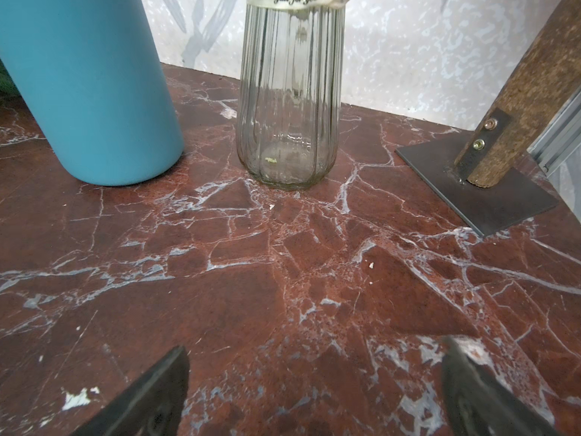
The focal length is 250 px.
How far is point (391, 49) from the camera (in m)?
0.374
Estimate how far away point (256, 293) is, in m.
0.184
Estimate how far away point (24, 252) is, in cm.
17.8
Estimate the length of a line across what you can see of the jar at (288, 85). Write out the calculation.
Actual span ≈ 8.0 cm
Opposite edges: (241, 82), (340, 89)
Apparent span = √((340 − 241)² + (89 − 82)²) = 99 px
